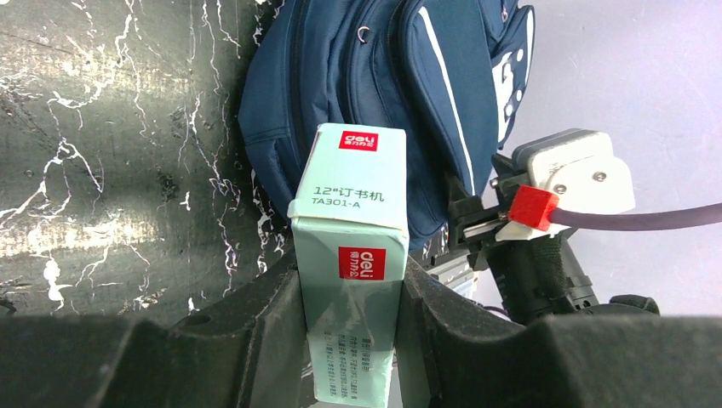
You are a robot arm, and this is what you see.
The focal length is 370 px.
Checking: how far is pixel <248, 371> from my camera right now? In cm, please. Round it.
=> It's roughly 6 centimetres from the lens.
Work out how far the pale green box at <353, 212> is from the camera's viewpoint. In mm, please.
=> It's 99 millimetres away.
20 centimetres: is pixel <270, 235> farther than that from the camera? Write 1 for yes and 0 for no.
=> 1
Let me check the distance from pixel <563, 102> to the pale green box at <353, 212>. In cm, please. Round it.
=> approx 73 centimetres
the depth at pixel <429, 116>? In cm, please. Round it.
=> The camera is 31 centimetres from pixel <429, 116>.
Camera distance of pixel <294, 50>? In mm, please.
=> Looks like 281 millimetres.
